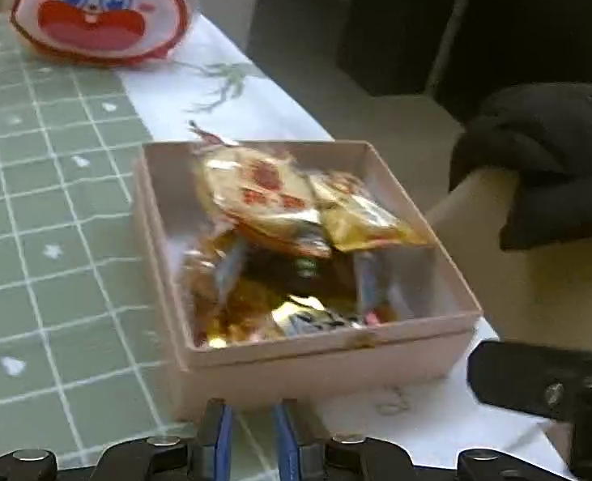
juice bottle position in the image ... Not in this picture
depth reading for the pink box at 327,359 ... 14.1in
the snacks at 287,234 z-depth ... 15.0in
